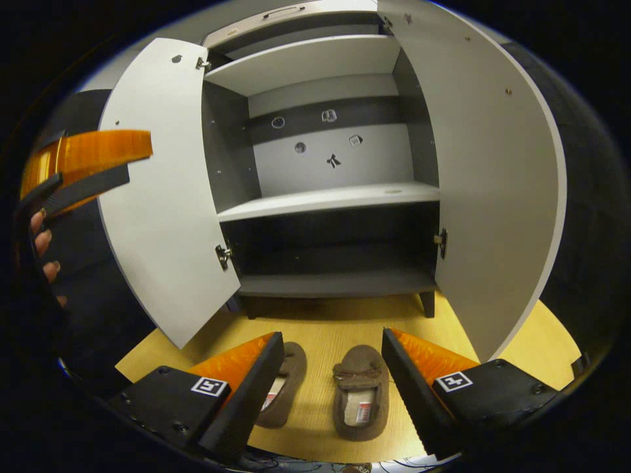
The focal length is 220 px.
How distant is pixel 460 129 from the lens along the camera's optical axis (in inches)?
7.42

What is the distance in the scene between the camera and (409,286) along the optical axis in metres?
0.377

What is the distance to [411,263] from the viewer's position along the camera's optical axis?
0.462 metres

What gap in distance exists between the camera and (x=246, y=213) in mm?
424

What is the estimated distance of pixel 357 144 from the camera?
1.861ft

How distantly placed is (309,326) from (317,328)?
0.022 metres

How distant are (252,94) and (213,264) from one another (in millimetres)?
654

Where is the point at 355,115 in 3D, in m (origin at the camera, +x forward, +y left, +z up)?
(0.532, -0.115, 0.422)

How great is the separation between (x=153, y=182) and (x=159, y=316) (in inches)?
10.20

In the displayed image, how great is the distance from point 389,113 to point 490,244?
54.8cm

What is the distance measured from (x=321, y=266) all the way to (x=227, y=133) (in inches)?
19.49

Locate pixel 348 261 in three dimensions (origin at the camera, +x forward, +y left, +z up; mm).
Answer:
(532, -84, -72)

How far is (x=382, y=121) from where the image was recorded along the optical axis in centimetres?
52.3

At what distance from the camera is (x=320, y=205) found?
1.252 feet

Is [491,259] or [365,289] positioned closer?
[491,259]

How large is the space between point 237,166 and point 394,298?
2.008 feet

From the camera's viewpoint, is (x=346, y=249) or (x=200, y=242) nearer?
(x=200, y=242)

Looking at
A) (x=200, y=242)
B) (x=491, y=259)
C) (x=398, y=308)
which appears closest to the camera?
(x=491, y=259)

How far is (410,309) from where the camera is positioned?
0.467m

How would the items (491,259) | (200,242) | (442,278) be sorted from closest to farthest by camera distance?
(491,259)
(442,278)
(200,242)

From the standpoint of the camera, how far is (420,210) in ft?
1.500

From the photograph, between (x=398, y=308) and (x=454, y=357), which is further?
(x=398, y=308)

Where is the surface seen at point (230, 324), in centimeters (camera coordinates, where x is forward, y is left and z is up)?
(51.2, 24.6, -28.1)
